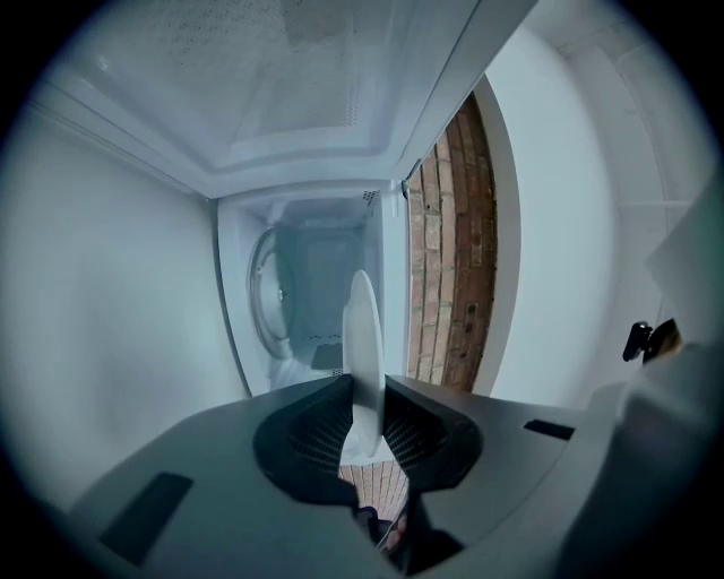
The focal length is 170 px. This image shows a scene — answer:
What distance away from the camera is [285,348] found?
0.30 m

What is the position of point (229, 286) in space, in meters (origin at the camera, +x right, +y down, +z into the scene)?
(-0.166, -0.005, 0.184)

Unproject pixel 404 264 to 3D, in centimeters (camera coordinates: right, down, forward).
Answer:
(5.1, -3.2, 19.9)

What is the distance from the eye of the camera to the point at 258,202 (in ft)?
0.59

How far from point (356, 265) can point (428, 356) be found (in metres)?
0.42

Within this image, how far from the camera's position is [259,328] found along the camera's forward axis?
0.22 meters

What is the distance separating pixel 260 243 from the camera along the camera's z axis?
0.764ft

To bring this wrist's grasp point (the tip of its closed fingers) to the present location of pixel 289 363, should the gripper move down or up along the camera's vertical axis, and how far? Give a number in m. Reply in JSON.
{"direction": "down", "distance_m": 0.085}

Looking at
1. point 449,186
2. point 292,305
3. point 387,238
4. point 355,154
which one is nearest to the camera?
point 355,154

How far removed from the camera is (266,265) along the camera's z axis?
255 millimetres

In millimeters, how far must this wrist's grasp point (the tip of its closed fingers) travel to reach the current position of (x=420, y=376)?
584

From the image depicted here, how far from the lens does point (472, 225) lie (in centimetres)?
49.7

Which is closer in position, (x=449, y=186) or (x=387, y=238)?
(x=387, y=238)

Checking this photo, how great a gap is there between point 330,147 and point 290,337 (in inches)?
13.06

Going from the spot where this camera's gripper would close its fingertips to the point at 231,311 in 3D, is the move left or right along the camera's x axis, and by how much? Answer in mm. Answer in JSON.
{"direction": "left", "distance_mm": 175}

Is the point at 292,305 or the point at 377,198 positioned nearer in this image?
the point at 377,198

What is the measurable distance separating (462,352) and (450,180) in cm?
61.7

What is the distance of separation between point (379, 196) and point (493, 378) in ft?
2.22

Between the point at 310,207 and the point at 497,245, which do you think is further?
the point at 497,245

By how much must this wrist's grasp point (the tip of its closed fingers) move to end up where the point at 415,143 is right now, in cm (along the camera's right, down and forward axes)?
(3.6, -17.5, 0.1)

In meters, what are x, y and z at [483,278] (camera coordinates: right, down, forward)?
(0.436, -0.042, 0.536)

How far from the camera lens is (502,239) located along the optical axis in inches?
17.61

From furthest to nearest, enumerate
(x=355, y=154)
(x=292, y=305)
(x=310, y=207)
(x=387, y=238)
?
(x=292, y=305), (x=310, y=207), (x=387, y=238), (x=355, y=154)

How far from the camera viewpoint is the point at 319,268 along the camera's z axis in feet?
1.42

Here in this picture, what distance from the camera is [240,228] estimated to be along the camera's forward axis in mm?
183

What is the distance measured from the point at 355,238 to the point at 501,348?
57.9cm

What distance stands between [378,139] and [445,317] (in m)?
0.56
